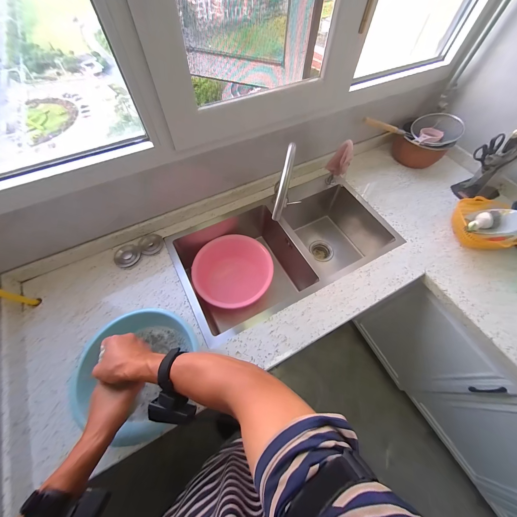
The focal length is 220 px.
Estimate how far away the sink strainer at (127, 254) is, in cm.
75.6
